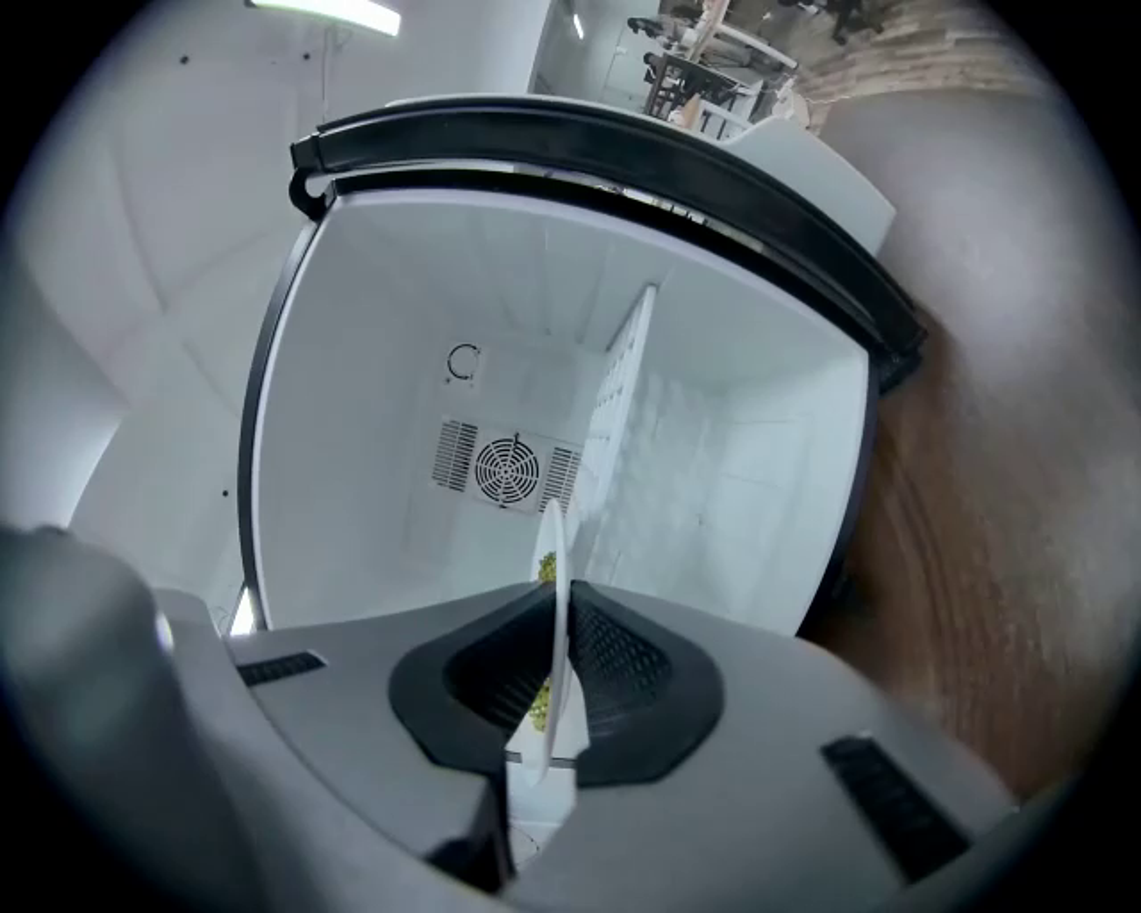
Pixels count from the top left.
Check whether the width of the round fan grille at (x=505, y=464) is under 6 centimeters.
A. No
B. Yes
A
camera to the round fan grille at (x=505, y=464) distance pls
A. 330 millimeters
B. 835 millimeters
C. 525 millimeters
A
